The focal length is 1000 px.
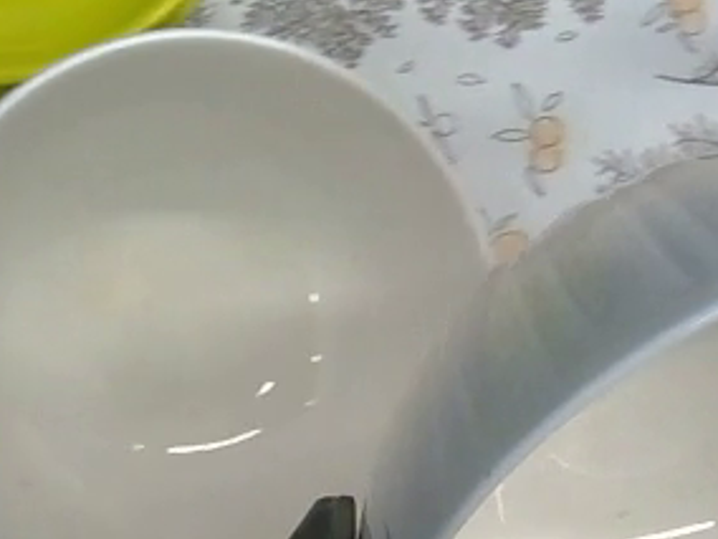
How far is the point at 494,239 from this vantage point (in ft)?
0.990

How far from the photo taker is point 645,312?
10.0 cm

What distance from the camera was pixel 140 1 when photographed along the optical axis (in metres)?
0.235

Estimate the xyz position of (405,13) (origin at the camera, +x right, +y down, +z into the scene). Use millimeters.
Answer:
(14, -72, 296)

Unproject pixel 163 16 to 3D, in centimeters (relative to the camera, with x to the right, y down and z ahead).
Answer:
(-4.0, -5.1, 21.4)

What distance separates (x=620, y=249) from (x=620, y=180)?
0.206 metres

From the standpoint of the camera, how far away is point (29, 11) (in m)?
0.241

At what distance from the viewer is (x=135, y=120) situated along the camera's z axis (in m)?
0.179

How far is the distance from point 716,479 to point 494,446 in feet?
0.302

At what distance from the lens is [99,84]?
0.167 m

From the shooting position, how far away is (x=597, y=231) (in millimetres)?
120

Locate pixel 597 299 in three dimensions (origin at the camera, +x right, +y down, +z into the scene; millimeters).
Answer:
(26, 3, 107)

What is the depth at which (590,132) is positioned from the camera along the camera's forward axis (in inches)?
12.14

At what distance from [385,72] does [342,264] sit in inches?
3.86

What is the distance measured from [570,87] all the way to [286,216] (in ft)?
0.440

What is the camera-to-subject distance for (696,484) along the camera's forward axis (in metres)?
0.178

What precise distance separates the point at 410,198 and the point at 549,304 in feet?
0.317
